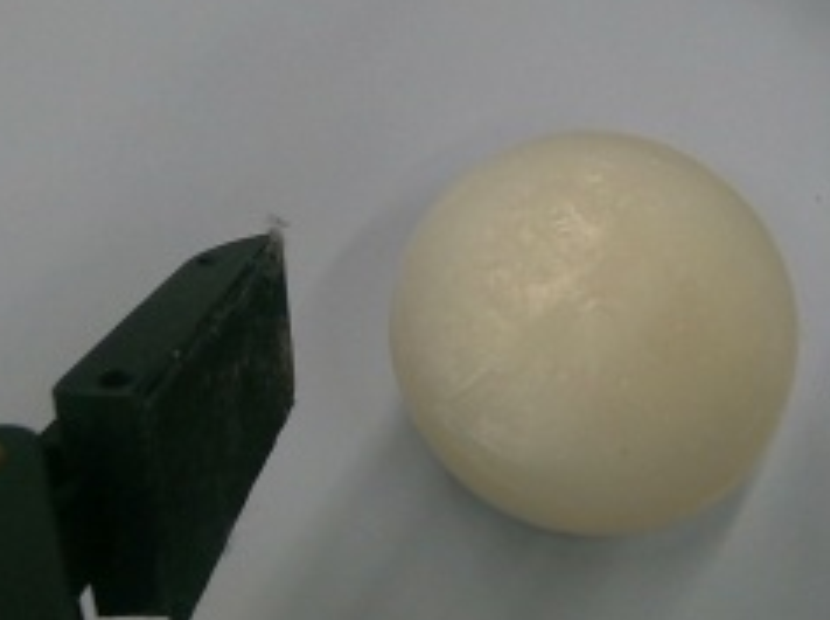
Operator: need width of the cream ball
I need it in inches.
Robot: 2.4 inches
Operator: Compute the depth of the cream ball in camera coordinates. I need it in inches.
Robot: 4.4 inches
